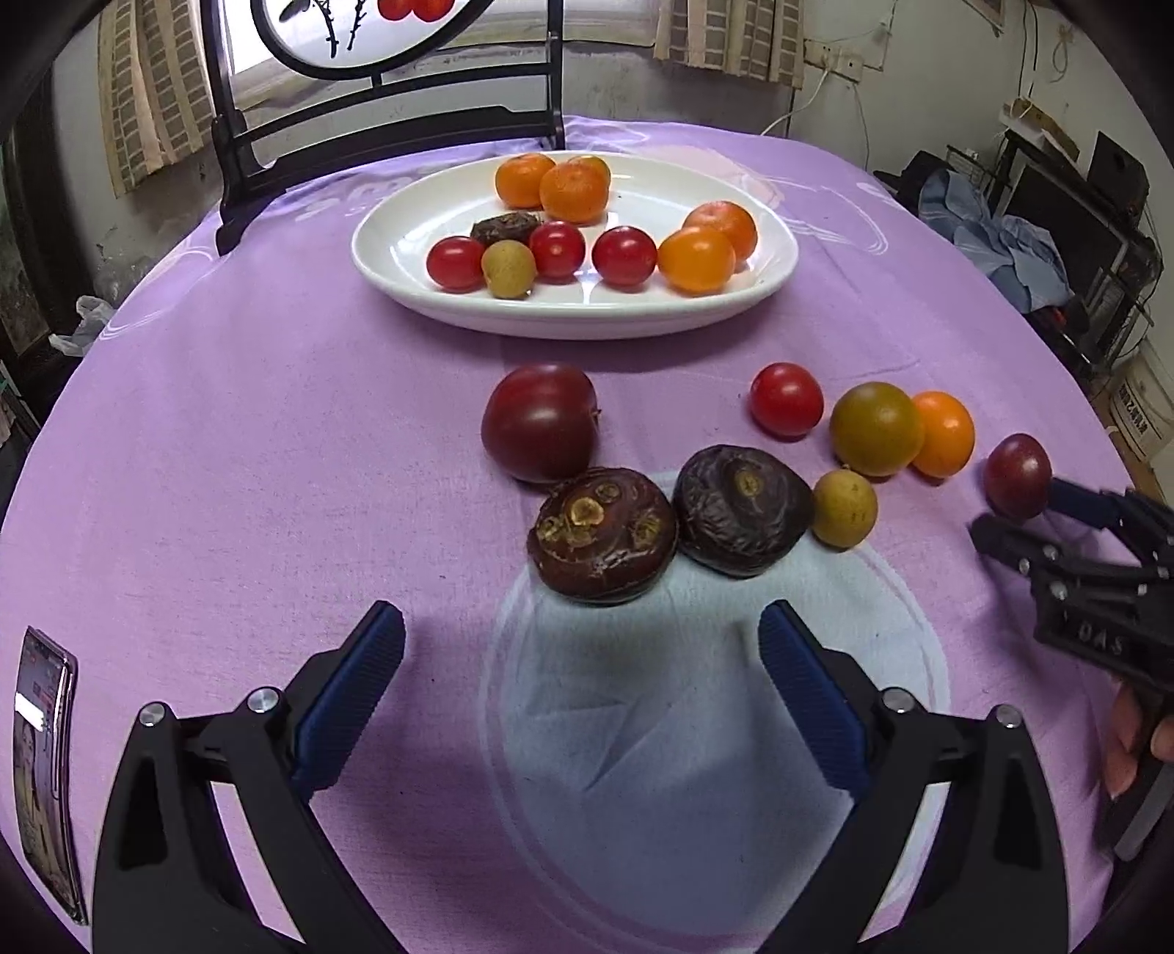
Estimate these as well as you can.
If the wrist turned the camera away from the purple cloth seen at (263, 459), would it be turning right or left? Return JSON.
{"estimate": "right"}
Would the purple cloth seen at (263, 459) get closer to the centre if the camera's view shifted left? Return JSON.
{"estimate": "yes"}
